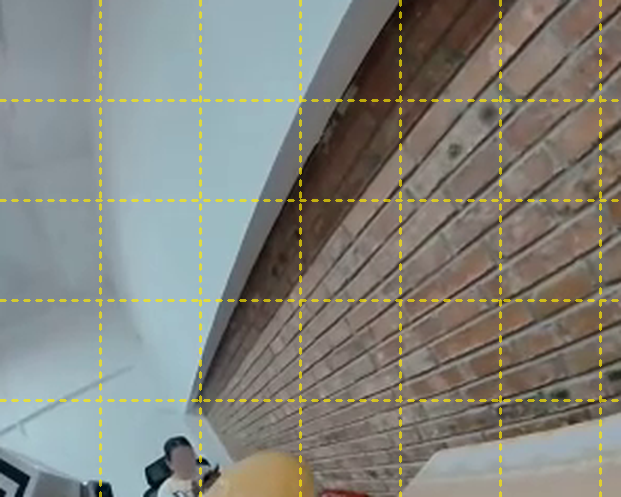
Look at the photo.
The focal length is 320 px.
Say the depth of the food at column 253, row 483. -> Around 14.7 cm.
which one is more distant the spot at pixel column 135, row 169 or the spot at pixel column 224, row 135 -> The spot at pixel column 135, row 169, by depth.
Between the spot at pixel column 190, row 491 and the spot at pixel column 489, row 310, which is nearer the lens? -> I'd say the spot at pixel column 489, row 310.
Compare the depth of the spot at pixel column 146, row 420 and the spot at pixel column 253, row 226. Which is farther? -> Probably the spot at pixel column 146, row 420.
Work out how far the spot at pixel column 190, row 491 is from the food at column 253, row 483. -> Around 193.9 cm, point to point.
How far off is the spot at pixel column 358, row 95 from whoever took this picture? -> Roughly 66.6 cm from the viewpoint.
